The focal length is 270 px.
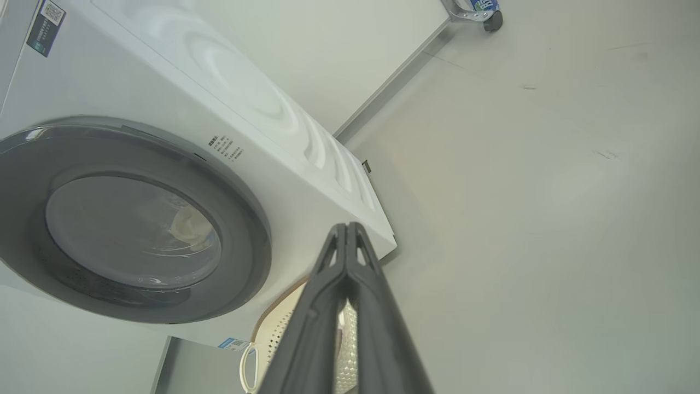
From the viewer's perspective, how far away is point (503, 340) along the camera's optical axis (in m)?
0.411

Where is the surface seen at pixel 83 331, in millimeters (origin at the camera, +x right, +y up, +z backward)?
(-1089, -558, -1061)

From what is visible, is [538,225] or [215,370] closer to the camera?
[538,225]

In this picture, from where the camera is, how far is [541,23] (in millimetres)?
717

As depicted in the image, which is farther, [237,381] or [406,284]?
[237,381]

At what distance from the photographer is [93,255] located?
1.698 ft

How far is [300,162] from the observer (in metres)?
0.490

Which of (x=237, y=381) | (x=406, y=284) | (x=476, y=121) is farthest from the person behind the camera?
(x=237, y=381)

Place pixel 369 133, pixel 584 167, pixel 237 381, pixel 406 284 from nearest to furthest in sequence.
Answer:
pixel 584 167 < pixel 406 284 < pixel 237 381 < pixel 369 133

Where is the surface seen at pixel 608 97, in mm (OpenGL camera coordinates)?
(496, 188, -487)

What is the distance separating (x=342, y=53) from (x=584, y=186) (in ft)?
2.695

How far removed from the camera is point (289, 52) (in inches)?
35.91

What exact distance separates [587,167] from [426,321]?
399 millimetres

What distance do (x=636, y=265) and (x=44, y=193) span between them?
0.874 meters

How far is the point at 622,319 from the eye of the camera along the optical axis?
1.081 ft

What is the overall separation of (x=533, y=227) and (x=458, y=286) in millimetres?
170

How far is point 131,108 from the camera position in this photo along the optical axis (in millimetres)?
352

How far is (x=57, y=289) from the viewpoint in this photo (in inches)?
19.04

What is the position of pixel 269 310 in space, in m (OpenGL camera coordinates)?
(-0.191, -0.280, -0.659)

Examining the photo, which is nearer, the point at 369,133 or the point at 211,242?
the point at 211,242

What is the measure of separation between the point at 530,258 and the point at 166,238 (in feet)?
2.411

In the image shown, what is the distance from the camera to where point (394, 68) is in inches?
40.02

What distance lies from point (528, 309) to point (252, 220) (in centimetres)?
46.4
